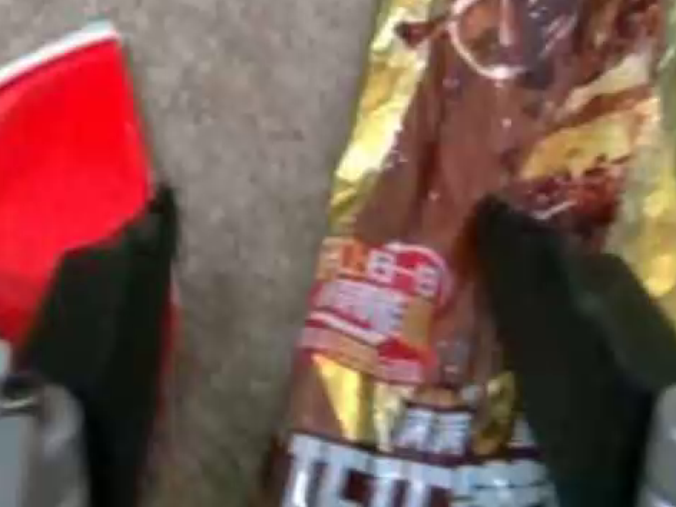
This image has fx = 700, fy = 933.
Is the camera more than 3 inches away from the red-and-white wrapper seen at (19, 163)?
Yep.
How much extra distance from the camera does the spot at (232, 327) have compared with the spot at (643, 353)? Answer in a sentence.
Seen from the camera, the spot at (232, 327) lies further off than the spot at (643, 353) by about 2.1 inches.
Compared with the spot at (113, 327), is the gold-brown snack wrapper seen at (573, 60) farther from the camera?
Yep.
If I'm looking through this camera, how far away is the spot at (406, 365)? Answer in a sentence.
The range from the camera to the spot at (406, 365) is 5.0 inches.
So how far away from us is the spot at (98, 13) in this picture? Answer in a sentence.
The depth at the spot at (98, 13) is 7.0 inches.
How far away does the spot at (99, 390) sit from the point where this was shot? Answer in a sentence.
Measured from the camera, the spot at (99, 390) is 3.2 inches away.
